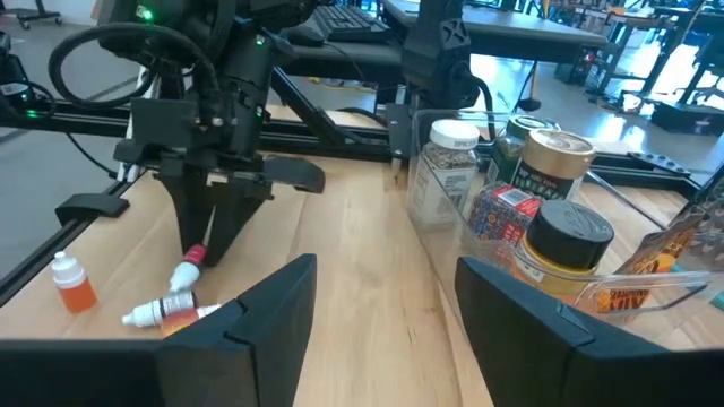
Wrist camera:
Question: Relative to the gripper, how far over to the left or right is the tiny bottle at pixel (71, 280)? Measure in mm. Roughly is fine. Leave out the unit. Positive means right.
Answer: -215

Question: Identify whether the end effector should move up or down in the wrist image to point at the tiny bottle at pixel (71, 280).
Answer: down

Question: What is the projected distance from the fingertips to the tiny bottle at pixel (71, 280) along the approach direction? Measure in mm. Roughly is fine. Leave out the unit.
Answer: 126

